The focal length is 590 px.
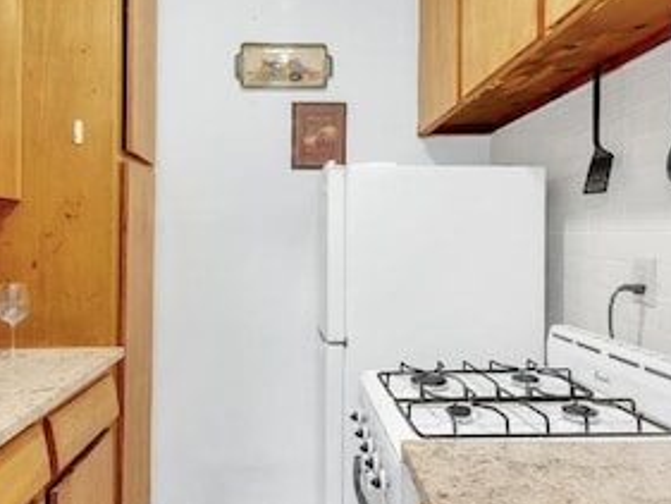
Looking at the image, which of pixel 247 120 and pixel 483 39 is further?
pixel 247 120

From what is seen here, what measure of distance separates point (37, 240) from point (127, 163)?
0.39 m

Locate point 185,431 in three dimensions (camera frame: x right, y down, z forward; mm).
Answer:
(-632, 746, 2386)

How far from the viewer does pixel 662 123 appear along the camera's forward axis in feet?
4.88

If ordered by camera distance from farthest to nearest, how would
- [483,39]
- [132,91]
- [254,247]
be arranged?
[254,247] > [132,91] > [483,39]

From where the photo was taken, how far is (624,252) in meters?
1.62

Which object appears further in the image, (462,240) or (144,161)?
(144,161)

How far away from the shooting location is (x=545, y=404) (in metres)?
1.38

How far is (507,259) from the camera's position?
1.81 meters

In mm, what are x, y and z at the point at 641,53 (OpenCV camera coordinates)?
(778, -506, 1575)

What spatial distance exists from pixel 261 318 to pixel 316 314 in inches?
9.4

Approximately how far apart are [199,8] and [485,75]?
1333 mm

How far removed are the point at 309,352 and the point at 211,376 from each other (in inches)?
16.5

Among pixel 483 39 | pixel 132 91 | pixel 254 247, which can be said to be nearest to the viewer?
pixel 483 39

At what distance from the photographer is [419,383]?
1503 mm

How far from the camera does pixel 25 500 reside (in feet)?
4.01

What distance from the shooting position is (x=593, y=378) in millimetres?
1523

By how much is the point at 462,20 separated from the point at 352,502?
1.50m

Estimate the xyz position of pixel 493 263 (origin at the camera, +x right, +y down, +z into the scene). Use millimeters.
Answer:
(468, 39, 1806)

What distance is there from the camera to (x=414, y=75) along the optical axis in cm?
251

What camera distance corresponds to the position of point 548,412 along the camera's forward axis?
1317mm

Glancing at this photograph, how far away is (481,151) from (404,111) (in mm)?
393

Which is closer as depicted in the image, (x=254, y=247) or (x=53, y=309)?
(x=53, y=309)
